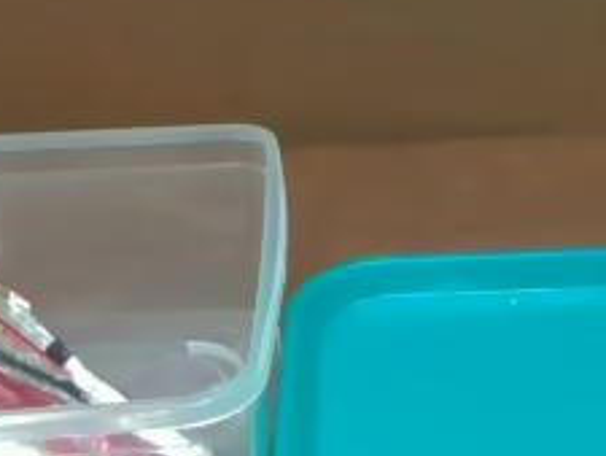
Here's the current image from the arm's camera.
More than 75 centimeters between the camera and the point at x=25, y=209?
No.
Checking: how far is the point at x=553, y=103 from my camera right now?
Roughly 60.9 centimeters.
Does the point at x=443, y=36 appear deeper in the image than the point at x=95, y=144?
Yes.
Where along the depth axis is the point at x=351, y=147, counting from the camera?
Roughly 60.7 centimeters.
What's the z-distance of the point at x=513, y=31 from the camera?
Roughly 58.4 centimeters.
